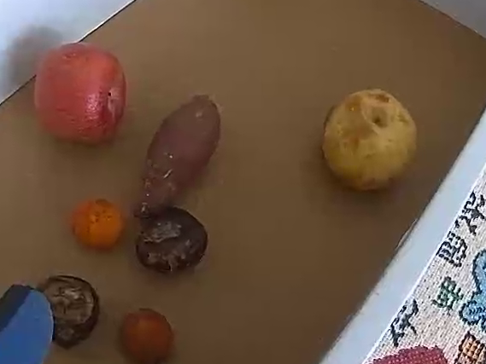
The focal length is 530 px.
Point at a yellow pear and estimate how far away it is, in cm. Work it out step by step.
Position in the image: (369, 138)
Edge pixels: (329, 174), (404, 106)
Size in pixels = sqrt((404 - 329)**2 + (174 - 106)**2) = 101 px
Physical size ~ 6.7 cm
Distance from the camera = focal length * physical size / size in pixels = 530 * 6.7 / 101 = 35.2 cm
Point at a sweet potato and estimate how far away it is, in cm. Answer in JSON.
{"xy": [179, 153], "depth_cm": 32.5}
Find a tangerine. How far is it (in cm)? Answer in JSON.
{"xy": [98, 223], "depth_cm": 30.5}
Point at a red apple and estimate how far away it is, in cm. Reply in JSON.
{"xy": [79, 94], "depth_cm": 31.8}
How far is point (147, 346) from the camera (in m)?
0.270
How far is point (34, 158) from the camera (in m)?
0.348
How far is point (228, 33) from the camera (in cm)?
42.9
